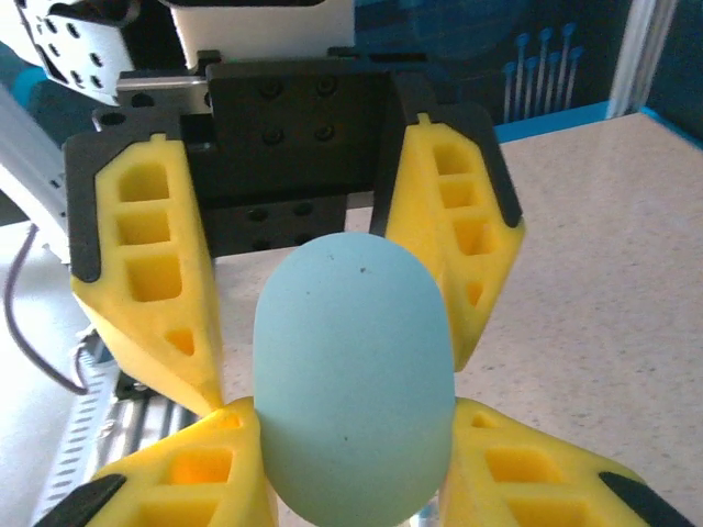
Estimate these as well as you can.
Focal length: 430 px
**Find the real distance, not the image one, between the charging case located at column 352, row 373 and the point at column 194, row 280. [inches]**
about 1.5 in

**the depth at the point at column 238, row 400 in inches?**
about 3.4 in

**Next, the distance between the point at column 377, row 38 and the point at column 534, row 385. [inches]**
about 21.0 in

**Check whether the point at column 534, row 385 lies at a greater depth than the charging case located at column 352, row 373.**
yes

